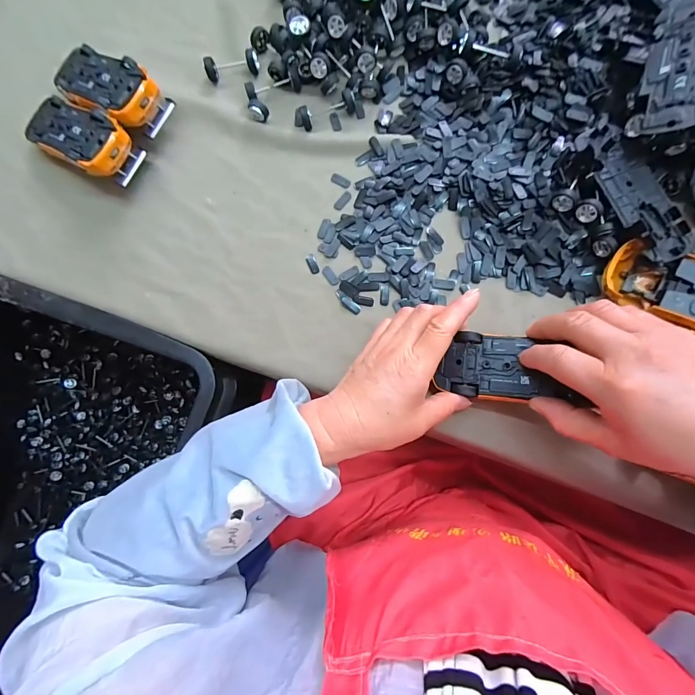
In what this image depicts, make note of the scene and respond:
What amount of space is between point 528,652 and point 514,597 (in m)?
0.042

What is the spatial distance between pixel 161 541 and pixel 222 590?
7.8cm

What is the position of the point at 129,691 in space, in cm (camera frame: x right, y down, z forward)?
(-11.0, 17.4, 18.5)

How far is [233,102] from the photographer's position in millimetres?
365

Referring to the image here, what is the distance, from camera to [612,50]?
318mm

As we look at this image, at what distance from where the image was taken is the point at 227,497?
0.250 metres

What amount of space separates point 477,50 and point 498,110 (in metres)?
0.061

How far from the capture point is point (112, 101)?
0.330 meters

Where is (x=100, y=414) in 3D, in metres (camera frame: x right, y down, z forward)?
(-0.461, 0.125, 0.682)

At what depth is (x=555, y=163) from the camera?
0.323 metres

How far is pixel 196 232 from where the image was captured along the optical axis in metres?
0.357

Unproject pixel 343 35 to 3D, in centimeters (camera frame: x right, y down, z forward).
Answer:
(-0.3, -28.3, 33.1)

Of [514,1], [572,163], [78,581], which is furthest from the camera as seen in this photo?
[514,1]

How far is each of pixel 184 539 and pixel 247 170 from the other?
325 millimetres

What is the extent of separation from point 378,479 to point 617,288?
1.018 ft

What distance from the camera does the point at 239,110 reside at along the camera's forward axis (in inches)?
14.31

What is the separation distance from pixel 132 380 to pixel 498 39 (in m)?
0.682

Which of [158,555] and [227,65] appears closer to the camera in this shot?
[158,555]

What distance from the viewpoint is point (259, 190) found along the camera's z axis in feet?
1.174

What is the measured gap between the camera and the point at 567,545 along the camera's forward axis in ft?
1.335

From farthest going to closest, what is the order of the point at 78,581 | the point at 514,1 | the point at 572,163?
the point at 514,1
the point at 572,163
the point at 78,581

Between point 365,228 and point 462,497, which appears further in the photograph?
point 462,497

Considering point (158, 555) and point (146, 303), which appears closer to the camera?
point (158, 555)
